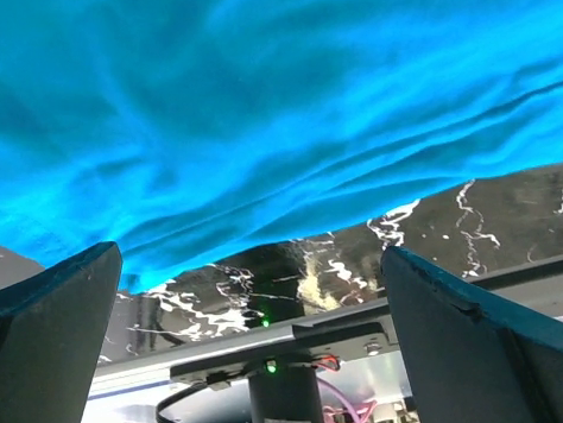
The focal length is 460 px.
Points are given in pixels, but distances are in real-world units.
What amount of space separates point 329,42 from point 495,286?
29.7cm

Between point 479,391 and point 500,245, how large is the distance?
0.228m

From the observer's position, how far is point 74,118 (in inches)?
5.52

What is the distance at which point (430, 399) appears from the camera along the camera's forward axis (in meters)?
0.113

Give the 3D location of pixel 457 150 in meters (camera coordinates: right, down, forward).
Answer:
(0.066, -0.023, 0.176)

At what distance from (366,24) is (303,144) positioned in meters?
0.046

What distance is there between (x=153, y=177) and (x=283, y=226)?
2.61 inches

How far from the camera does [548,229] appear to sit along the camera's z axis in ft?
0.928

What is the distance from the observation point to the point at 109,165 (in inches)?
6.13

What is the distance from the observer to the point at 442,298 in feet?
0.344

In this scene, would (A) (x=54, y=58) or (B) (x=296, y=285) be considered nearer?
(A) (x=54, y=58)

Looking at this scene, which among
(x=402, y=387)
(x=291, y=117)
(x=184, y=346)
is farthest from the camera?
(x=402, y=387)

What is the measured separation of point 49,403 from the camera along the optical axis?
0.099m

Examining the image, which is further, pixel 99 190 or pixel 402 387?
pixel 402 387

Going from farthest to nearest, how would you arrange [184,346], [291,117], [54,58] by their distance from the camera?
[184,346] → [291,117] → [54,58]

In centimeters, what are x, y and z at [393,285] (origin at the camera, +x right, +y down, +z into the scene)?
(3.3, 2.2, 14.1)

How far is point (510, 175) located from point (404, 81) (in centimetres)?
10.5

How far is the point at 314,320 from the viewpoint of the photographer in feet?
1.197

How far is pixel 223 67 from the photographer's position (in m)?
0.134

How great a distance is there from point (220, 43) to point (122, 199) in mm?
71

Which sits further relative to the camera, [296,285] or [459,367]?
[296,285]

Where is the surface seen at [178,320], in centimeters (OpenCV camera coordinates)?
(-7.3, 7.6, 32.6)

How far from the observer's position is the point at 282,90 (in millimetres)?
139
